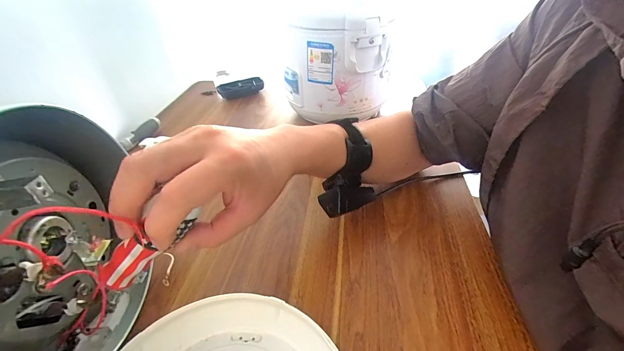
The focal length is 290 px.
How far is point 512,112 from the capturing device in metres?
0.250

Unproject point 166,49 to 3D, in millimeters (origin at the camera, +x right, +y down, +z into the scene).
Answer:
(-337, -291, 662)

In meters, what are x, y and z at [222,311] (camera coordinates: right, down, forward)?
(-0.083, 0.126, 0.264)

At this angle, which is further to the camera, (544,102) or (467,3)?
(467,3)

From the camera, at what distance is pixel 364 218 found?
1.215 ft

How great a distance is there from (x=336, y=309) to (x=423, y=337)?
0.267ft

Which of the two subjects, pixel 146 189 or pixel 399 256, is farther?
pixel 399 256

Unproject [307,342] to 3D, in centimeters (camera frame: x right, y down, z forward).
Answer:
(-0.4, 14.0, 24.0)

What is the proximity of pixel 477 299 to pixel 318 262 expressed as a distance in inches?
6.45

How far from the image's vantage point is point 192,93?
71.9 cm

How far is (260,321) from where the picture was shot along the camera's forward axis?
26.3 centimetres

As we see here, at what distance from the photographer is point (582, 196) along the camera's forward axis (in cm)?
21.9

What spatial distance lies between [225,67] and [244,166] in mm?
619

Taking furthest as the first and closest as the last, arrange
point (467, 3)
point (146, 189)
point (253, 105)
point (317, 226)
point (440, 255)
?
1. point (467, 3)
2. point (253, 105)
3. point (317, 226)
4. point (440, 255)
5. point (146, 189)

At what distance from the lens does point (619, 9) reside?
0.596 ft

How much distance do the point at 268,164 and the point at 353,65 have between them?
306 millimetres

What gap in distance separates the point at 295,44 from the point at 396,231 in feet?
1.240

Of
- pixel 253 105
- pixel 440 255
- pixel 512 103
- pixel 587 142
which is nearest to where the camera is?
pixel 587 142

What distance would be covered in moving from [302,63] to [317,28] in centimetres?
15.8

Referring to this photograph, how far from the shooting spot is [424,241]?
33.9 centimetres

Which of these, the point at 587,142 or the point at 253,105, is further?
the point at 253,105

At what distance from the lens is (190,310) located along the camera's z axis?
0.840 feet

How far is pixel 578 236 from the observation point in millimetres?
219
